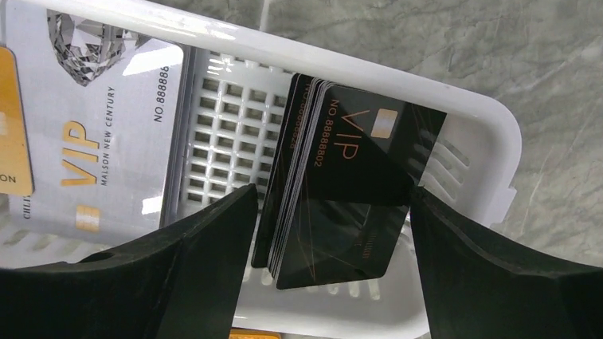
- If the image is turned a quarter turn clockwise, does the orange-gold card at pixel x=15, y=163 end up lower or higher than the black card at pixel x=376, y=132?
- Higher
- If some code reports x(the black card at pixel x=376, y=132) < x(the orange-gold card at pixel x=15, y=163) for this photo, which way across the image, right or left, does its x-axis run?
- Left
